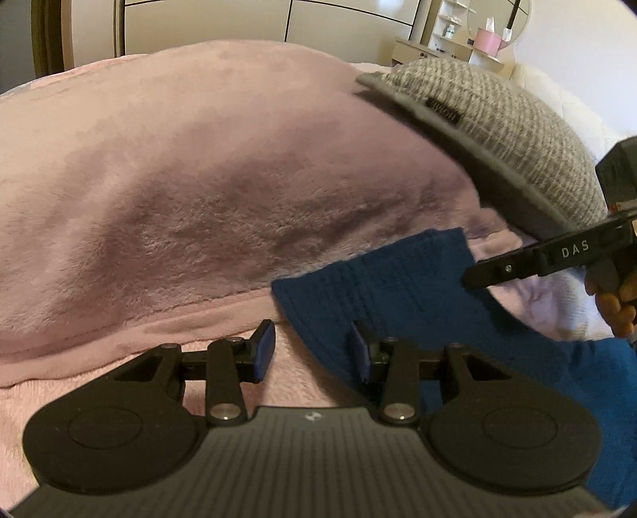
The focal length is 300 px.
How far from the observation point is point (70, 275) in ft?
0.38

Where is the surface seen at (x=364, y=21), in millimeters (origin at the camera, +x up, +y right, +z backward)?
(1354, 305, -1323)

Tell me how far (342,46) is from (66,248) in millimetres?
1794

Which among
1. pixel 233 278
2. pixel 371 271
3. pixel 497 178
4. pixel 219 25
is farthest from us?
pixel 219 25

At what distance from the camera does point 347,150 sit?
18.7cm

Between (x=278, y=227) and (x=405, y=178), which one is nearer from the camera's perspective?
(x=278, y=227)

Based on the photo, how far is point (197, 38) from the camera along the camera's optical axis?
1129mm

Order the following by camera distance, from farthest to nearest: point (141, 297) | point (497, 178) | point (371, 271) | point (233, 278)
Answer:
point (497, 178), point (371, 271), point (233, 278), point (141, 297)

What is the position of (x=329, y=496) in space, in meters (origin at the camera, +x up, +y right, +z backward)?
(-0.041, 0.003, -0.037)

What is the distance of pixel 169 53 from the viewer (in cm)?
26.1

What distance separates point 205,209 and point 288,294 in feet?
0.24

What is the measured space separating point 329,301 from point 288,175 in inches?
3.12

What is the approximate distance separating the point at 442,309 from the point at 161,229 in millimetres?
180

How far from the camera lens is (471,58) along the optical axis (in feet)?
3.72

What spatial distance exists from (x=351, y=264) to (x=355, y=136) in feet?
0.29

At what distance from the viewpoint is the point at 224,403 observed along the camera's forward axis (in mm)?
63

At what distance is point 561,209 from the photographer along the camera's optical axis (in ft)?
0.73

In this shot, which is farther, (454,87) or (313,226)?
(454,87)

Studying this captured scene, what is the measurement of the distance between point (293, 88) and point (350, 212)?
10.7cm

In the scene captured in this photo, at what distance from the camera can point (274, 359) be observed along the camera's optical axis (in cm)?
16.6

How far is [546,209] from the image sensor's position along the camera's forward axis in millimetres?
232

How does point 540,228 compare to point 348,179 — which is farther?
point 540,228

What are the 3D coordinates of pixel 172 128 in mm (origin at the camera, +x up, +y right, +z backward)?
(73, -81, -149)
